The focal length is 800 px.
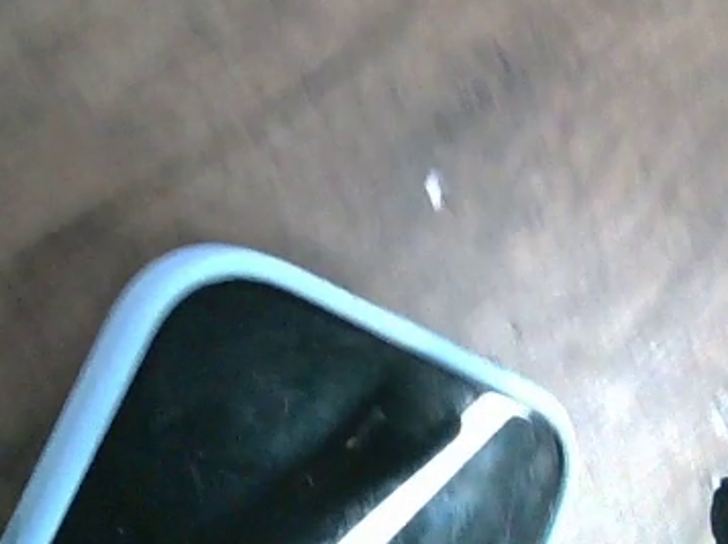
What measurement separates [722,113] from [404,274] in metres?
0.073

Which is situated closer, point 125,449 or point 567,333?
point 125,449

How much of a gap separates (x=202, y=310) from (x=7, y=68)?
3.8 centimetres

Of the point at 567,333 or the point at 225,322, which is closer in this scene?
the point at 225,322

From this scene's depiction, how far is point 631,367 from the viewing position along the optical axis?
14.5cm

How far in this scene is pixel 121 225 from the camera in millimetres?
103

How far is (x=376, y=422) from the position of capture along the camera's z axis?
11.0cm

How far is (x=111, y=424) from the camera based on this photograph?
0.094 meters

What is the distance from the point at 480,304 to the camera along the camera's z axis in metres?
0.129

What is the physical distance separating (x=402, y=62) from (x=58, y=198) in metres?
0.054

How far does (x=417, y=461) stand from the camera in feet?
0.373

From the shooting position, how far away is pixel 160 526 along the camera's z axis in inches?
3.82

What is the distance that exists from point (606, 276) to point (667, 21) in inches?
1.84

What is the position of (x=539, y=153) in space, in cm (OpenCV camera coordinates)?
(2.9, -1.9, 13.2)

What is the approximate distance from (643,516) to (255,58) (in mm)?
108

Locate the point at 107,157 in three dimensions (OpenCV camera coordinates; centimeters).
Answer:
(-3.3, -1.5, 10.2)

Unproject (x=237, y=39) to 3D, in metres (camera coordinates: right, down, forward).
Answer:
(-0.017, -0.032, 0.108)

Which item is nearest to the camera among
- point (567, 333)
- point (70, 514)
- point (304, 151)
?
point (70, 514)

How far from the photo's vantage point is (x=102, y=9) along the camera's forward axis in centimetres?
10.0

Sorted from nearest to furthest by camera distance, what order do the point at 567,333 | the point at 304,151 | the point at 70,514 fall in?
1. the point at 70,514
2. the point at 304,151
3. the point at 567,333

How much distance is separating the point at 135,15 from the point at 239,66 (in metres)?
0.015

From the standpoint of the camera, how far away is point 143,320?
0.095m

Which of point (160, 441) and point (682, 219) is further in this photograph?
point (682, 219)
